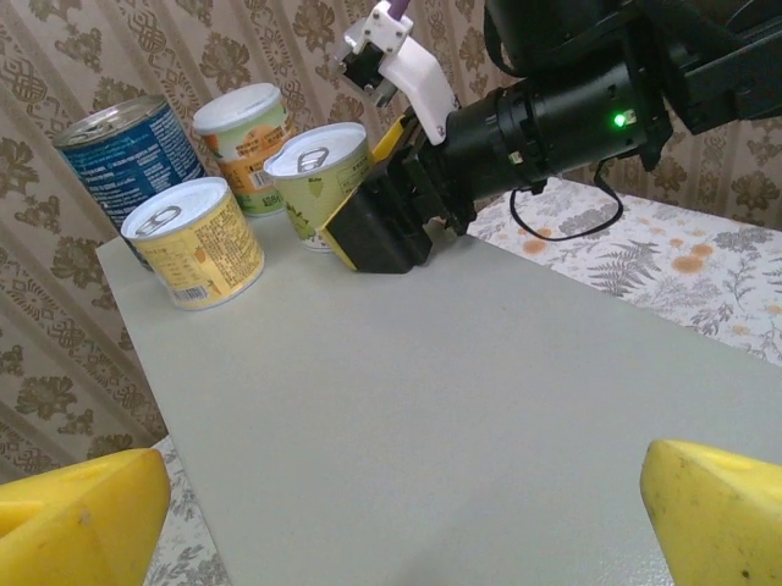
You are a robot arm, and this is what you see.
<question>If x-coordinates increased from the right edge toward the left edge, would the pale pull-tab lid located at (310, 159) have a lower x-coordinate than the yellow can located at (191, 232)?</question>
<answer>yes</answer>
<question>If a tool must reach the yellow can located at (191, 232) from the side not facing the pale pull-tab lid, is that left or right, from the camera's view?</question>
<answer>left</answer>
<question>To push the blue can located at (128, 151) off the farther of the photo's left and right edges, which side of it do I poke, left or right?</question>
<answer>left</answer>
